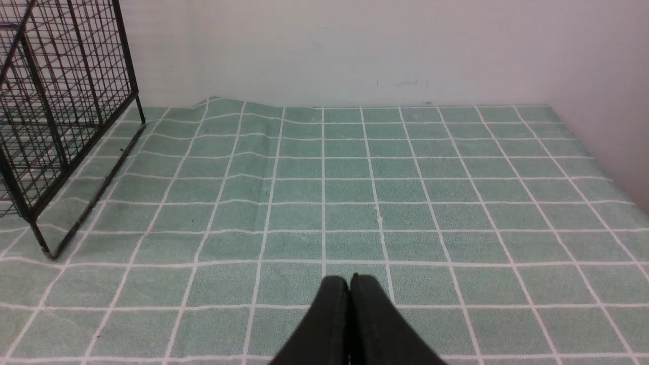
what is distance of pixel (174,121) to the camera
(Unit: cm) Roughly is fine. The camera is 63 cm from pixel (174,121).
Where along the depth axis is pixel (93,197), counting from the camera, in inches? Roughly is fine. Looks like 19 in.
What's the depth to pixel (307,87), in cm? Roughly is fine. The camera is 65 cm from pixel (307,87).
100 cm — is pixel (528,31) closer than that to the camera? Yes
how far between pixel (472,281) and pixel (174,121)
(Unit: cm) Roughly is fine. Best guess: 44 cm.
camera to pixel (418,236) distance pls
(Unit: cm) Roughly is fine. Looks like 44 cm.
